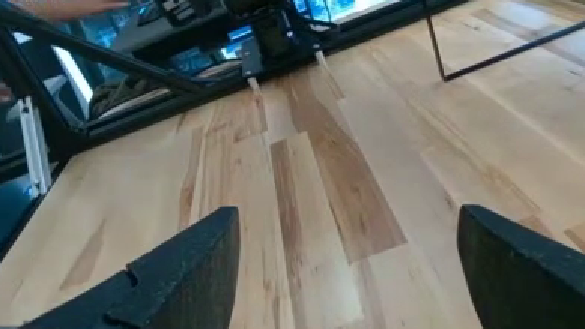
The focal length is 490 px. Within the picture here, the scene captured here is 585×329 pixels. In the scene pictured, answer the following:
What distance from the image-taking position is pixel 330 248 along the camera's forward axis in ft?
1.191

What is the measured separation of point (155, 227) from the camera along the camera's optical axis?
486 millimetres

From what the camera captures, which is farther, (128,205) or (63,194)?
(63,194)

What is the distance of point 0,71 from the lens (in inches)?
27.55

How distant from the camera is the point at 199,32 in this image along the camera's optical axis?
108.0cm

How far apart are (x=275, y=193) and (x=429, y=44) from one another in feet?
1.044

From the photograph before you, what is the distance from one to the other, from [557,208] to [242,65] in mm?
542

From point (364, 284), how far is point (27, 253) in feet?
1.313

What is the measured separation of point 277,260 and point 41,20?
1.768ft

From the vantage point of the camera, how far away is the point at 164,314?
0.068 m

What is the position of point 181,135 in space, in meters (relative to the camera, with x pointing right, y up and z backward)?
(-0.152, 0.040, -0.675)

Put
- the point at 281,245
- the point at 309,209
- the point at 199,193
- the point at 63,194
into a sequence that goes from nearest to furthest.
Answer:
the point at 281,245
the point at 309,209
the point at 199,193
the point at 63,194

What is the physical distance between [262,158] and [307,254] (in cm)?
18.2

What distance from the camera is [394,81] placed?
568mm

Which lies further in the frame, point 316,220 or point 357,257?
point 316,220

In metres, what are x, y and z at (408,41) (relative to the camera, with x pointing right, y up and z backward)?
(0.160, 0.170, -0.661)

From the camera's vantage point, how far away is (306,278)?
347 mm

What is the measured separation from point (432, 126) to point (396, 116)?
0.169 feet

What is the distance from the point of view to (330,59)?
0.718 metres

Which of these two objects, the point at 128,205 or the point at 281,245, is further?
the point at 128,205

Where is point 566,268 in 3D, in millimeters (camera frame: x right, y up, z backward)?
(41, -16, -72)

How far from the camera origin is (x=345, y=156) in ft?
1.532

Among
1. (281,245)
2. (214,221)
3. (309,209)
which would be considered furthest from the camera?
(309,209)
